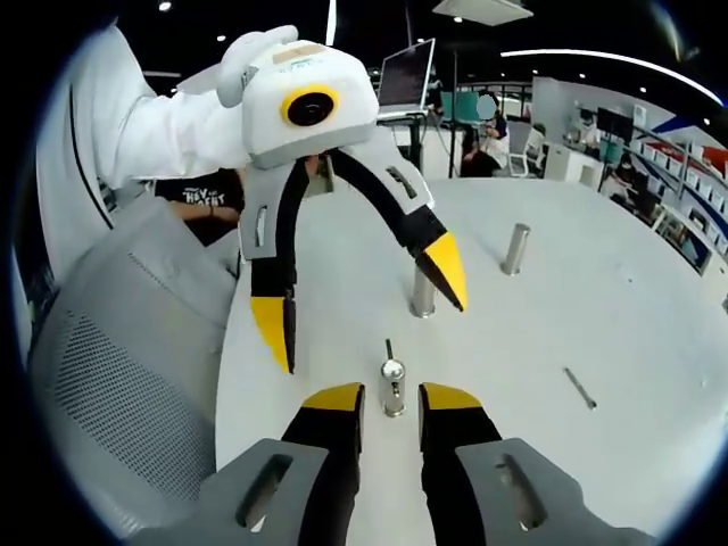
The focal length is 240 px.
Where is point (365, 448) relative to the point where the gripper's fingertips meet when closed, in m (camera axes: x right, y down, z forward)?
(-0.013, 0.057, 0.013)

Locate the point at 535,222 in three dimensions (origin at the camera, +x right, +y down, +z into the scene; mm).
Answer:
(302, -108, 387)

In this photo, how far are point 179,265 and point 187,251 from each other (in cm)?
2.4

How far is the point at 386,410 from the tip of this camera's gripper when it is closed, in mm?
45

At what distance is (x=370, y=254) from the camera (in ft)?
1.057

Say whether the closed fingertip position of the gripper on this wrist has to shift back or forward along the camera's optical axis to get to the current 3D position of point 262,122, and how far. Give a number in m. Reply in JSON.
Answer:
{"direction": "back", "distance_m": 0.036}

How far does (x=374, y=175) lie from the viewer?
0.136 meters

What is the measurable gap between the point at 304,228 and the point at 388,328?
0.856ft

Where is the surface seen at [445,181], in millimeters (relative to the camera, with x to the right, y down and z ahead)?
(171, -246, 566)

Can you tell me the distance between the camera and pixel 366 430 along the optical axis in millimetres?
149

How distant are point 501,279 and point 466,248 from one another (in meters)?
0.074

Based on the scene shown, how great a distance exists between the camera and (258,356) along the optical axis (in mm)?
202

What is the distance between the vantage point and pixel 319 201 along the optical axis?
494 mm

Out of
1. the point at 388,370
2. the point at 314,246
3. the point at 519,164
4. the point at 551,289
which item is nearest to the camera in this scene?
the point at 388,370

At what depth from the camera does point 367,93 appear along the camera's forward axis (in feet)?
0.307

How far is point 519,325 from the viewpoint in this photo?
211mm

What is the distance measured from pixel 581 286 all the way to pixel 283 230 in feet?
1.163

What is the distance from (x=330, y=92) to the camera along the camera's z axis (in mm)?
82

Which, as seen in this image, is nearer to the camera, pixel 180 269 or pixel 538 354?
pixel 538 354

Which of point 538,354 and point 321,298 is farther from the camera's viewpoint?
point 321,298

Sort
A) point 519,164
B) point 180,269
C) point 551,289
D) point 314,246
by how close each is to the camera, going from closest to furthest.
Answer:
1. point 180,269
2. point 551,289
3. point 314,246
4. point 519,164

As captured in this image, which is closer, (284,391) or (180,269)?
(284,391)

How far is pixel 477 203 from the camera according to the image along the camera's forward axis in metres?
0.452

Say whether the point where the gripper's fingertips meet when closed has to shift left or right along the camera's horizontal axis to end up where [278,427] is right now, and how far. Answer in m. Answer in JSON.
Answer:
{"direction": "left", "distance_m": 0.081}

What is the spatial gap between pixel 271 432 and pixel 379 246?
26.6 centimetres

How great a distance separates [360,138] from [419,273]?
0.390 ft

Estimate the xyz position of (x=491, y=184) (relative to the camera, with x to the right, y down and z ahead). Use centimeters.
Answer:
(30.0, -24.6, 55.5)
